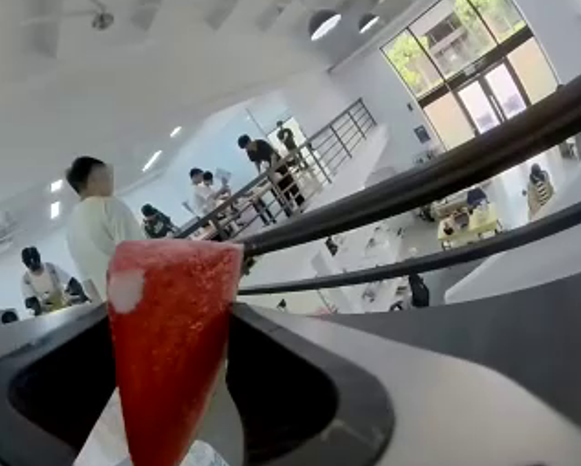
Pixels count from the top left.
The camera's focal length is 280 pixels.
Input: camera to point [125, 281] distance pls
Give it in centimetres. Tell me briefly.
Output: Depth: 7.3 cm.
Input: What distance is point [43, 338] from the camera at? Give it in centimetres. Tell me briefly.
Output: About 5.5 cm.
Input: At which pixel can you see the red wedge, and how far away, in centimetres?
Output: [165, 345], 8.1 cm
